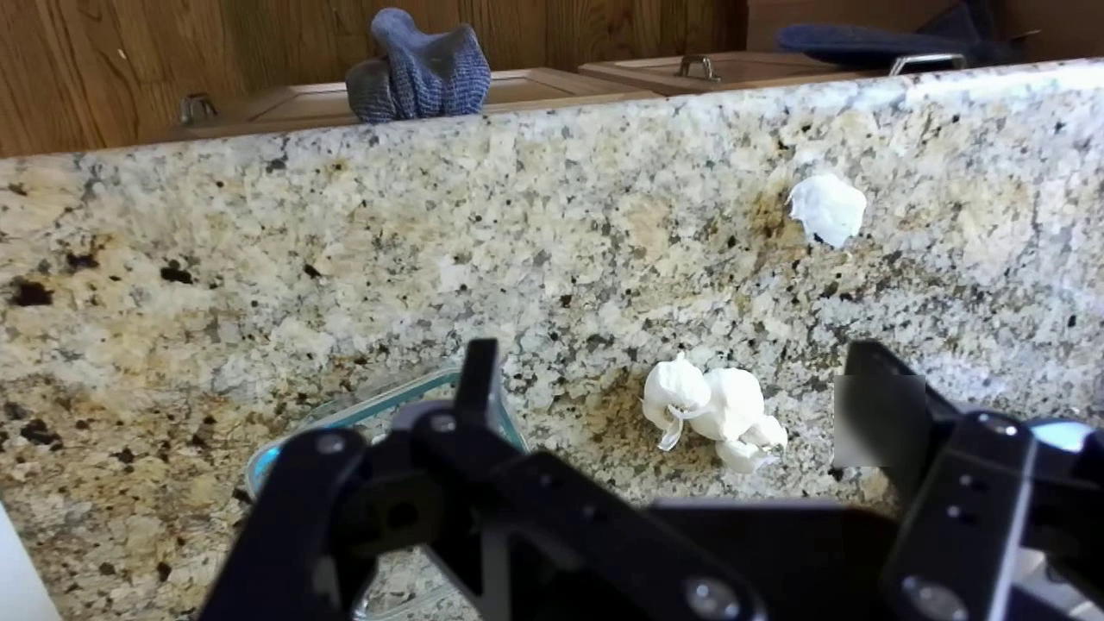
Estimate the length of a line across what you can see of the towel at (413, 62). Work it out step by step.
True span ~ 11.0 cm
Edges: (351, 68), (484, 56)
Span in the image = sqrt((484 - 351)**2 + (68 - 56)**2) = 134 px
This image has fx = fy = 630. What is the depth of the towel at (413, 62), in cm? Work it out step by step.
Distance = focal length * true span / span in the image = 630 * 11.0 / 134 = 51.7 cm
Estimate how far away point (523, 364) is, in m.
0.46
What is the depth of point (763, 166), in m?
0.44
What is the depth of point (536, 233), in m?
0.42
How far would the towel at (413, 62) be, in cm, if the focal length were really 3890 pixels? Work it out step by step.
Distance = focal length * true span / span in the image = 3890 * 11.0 / 134 = 319.3 cm
